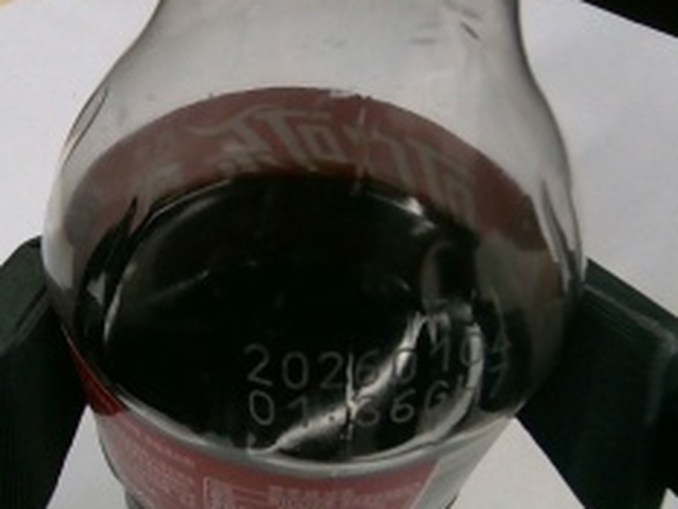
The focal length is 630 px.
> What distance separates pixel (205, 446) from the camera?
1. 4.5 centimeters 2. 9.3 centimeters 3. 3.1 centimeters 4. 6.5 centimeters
4. 6.5 centimeters
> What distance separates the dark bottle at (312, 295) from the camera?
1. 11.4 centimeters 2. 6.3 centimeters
2. 6.3 centimeters
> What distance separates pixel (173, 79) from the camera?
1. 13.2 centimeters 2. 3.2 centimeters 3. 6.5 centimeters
3. 6.5 centimeters
